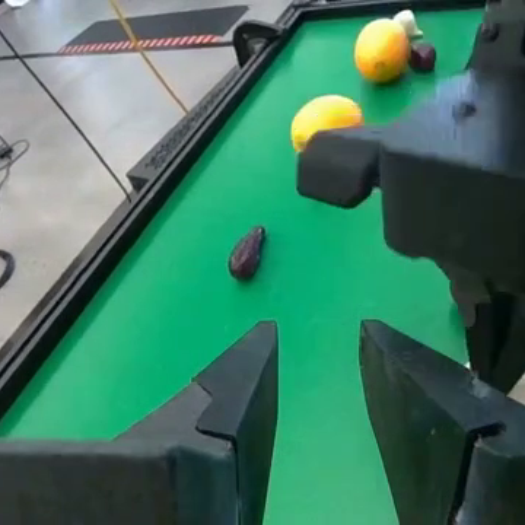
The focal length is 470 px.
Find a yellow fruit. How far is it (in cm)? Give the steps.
Location: (331, 111)
Opposite edges: (292, 131), (356, 103)
Size in pixels = sqrt((356 - 292)^2 + (131 - 103)^2) = 70 px
Actual size ≈ 6.9 cm
Distance from the camera = focal length * actual size / size in pixels = 470 * 6.9 / 70 = 46.3 cm
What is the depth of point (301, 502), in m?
0.27
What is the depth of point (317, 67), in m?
0.59
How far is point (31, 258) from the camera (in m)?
1.95
